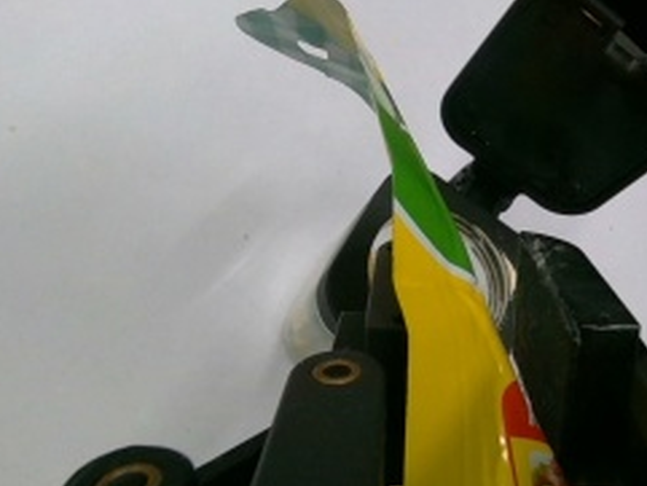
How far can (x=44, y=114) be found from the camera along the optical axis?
281mm

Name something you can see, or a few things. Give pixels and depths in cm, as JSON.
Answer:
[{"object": "lid", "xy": [573, 100], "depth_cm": 18.9}]

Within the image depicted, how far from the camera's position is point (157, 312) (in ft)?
0.861

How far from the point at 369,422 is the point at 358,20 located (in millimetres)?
323

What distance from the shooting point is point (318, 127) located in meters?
0.316

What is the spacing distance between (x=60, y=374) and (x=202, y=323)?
0.057 m

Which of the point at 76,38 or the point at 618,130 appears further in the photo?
the point at 76,38

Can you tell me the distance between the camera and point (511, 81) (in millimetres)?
196

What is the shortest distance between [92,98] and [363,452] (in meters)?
0.268

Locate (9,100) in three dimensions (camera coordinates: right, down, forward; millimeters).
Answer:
(-134, -61, 279)

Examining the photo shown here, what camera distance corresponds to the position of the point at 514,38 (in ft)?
0.610

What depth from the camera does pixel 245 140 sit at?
0.993 ft

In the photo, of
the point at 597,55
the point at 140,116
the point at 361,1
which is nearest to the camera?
the point at 597,55

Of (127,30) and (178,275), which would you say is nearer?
(178,275)

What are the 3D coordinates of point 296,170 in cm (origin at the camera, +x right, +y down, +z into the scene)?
(-1.2, -3.7, 30.4)

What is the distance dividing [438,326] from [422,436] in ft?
0.062

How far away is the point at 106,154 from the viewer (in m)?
0.282

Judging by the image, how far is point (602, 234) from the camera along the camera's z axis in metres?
0.344
